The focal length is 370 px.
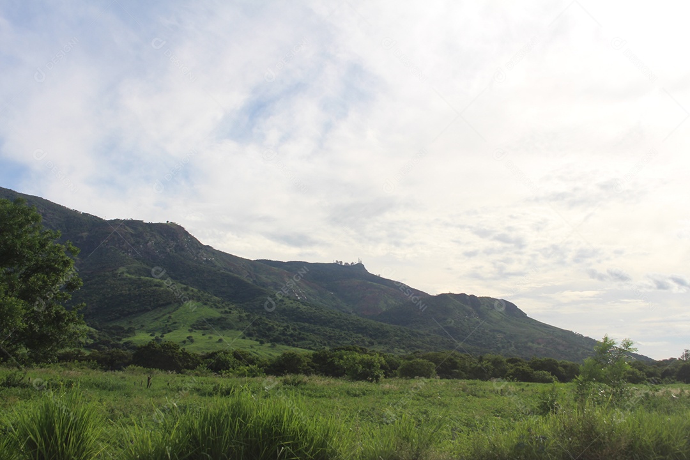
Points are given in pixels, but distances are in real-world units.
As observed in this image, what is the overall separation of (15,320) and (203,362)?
25689 millimetres

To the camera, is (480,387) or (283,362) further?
(283,362)

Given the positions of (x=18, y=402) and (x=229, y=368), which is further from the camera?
(x=229, y=368)

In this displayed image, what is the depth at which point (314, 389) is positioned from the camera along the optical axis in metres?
20.8

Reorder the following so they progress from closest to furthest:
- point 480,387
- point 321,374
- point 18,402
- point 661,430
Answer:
point 661,430
point 18,402
point 480,387
point 321,374

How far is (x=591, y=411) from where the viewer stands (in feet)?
18.6

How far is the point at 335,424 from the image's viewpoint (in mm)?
5043

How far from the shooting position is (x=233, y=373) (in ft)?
98.9

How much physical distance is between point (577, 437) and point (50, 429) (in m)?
6.94

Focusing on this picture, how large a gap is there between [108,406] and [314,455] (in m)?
11.5

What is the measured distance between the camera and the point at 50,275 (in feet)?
70.8

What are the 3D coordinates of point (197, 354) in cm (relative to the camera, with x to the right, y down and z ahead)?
(-1869, 1585, 4756)

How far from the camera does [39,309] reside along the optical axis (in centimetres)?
2117

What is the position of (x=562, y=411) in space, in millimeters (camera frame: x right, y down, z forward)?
(3466, 2896, 5973)

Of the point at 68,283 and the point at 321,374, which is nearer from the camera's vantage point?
the point at 68,283

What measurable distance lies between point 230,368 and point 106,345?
42659mm

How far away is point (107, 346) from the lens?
2498 inches

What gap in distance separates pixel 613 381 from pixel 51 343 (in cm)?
2712

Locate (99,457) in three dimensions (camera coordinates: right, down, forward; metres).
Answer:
(-3.20, 2.96, 4.88)

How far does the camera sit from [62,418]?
4.68 meters

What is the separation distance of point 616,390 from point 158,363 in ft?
138

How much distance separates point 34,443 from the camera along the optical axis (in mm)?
4543

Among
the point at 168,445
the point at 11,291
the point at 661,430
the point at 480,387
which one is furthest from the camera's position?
the point at 480,387
